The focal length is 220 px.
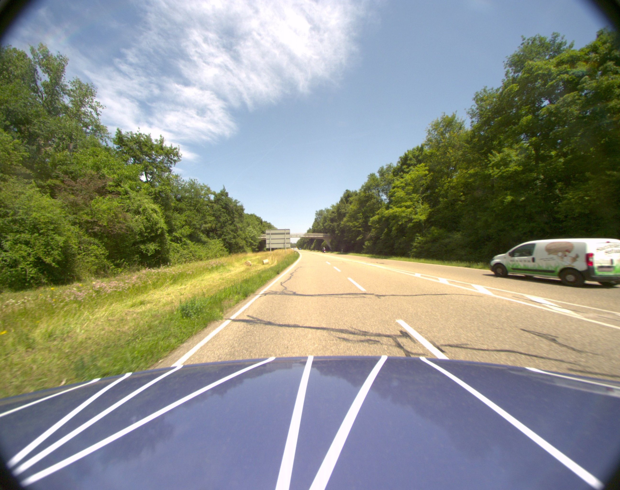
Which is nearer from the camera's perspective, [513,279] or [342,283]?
[342,283]

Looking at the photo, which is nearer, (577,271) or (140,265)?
(577,271)

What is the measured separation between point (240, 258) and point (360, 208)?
2653 centimetres

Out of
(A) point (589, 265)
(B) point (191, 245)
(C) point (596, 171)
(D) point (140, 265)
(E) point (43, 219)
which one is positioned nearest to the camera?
(A) point (589, 265)

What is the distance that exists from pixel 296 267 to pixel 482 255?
16.0 m

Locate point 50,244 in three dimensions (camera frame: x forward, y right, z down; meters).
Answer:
(9.97, -11.93, -0.15)

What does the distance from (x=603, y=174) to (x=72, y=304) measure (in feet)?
78.4

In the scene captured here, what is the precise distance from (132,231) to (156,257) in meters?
4.71

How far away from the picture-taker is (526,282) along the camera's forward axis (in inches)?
367

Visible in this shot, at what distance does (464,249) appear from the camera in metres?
20.9

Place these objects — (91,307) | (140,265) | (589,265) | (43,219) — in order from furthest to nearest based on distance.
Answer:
(140,265) → (43,219) → (589,265) → (91,307)

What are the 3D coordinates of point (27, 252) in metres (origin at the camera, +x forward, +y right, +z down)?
(9.44, -12.31, 0.20)

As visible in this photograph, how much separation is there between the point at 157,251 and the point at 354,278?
1900 centimetres

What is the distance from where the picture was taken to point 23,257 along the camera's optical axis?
9.39 metres

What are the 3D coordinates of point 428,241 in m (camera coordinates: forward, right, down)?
(26.12, 14.01, -0.67)

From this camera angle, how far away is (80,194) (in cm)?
1561

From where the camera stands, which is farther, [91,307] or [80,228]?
[80,228]

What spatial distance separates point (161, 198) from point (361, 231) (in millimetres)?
38570

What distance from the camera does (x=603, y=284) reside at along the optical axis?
22.3ft

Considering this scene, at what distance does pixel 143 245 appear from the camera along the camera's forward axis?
18068 millimetres

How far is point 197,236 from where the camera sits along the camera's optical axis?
136 ft

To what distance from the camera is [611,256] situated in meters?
6.63

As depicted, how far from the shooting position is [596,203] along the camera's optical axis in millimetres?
11903
